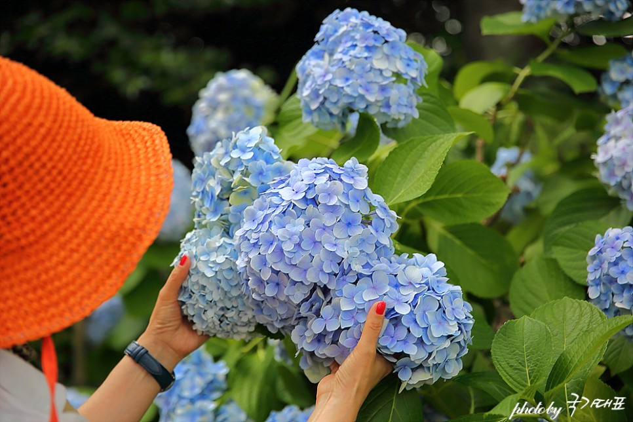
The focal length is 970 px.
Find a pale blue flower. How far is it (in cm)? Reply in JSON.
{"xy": [360, 72], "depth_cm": 106.8}
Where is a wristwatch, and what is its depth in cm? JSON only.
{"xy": [151, 365], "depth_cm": 109.8}
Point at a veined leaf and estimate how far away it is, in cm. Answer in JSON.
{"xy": [413, 167], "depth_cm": 102.3}
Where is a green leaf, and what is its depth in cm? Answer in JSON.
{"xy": [463, 194], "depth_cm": 109.7}
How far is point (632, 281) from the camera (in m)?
0.971
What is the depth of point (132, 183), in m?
0.918
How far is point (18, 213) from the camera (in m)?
0.859
